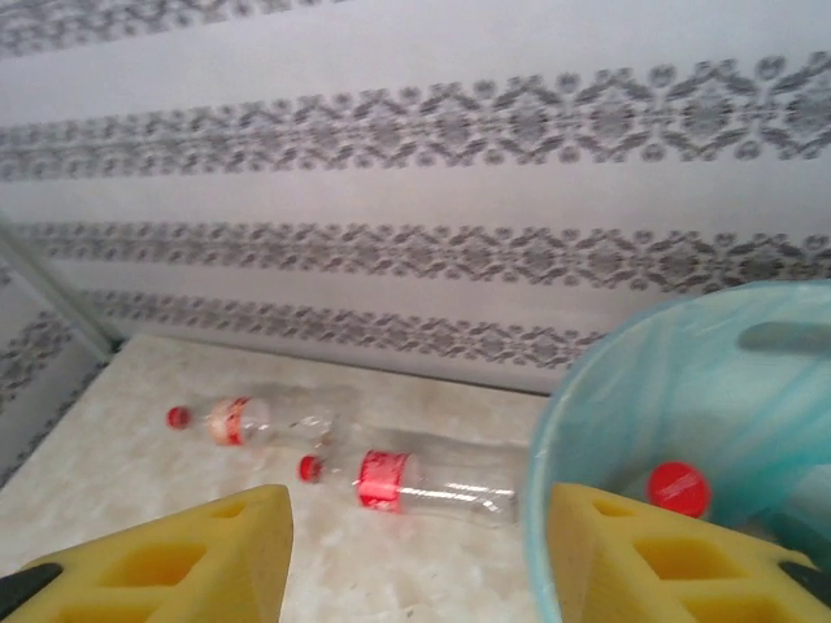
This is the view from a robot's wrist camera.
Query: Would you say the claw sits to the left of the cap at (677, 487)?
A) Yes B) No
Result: A)
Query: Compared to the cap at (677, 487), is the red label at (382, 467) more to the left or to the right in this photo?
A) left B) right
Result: A)
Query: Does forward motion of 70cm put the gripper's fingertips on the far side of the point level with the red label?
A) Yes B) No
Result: A)
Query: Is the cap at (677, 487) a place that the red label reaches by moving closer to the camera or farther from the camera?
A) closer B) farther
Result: A)
